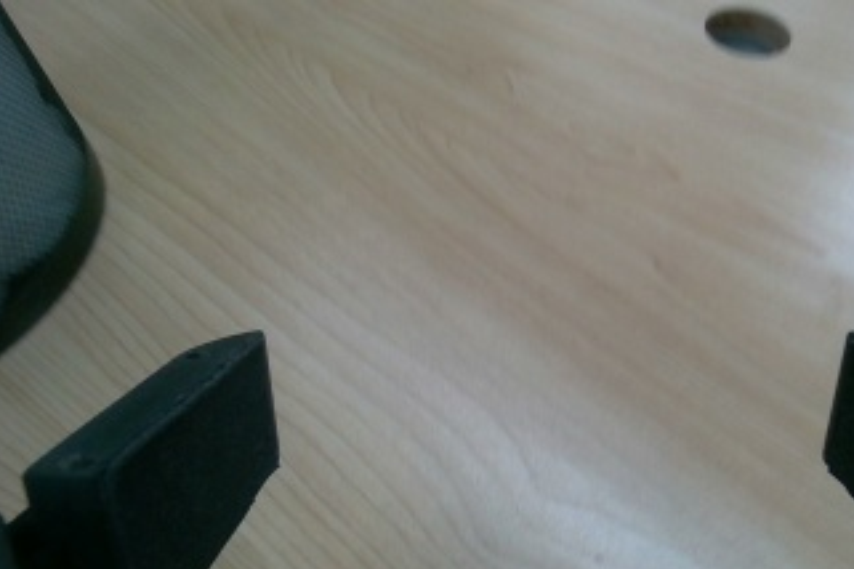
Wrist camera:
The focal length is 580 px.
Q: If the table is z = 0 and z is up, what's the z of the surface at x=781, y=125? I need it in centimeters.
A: Around 0.0 cm
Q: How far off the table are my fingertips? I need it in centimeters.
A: Around 10.0 cm
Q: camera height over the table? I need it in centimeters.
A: Around 19.9 cm
